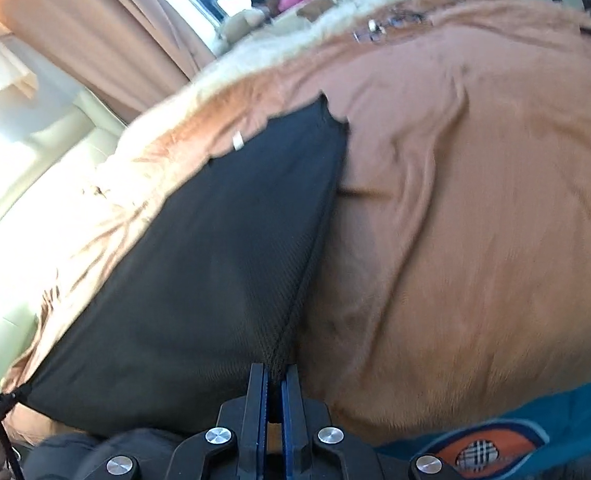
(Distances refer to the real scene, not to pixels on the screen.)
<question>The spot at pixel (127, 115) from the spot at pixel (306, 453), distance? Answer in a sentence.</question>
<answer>The real-world distance between the spot at pixel (127, 115) and the spot at pixel (306, 453) is approximately 2.015 m.</answer>
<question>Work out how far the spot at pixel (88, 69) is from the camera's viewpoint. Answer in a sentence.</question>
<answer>The camera is separated from the spot at pixel (88, 69) by 1.412 m.</answer>
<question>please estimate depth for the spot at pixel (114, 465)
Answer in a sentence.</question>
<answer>The estimated depth of the spot at pixel (114, 465) from the camera is 0.058 m.</answer>
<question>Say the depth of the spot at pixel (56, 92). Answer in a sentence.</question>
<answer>The spot at pixel (56, 92) has a depth from the camera of 1.361 m.</answer>
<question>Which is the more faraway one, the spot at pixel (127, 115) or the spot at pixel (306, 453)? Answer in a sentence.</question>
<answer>Looking at the spot at pixel (127, 115) and the spot at pixel (306, 453), the one further back is the spot at pixel (127, 115).</answer>
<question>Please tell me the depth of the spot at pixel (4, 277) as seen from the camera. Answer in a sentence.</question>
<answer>The spot at pixel (4, 277) appears at a camera distance of 0.809 m.</answer>
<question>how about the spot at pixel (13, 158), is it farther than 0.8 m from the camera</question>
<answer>Yep</answer>
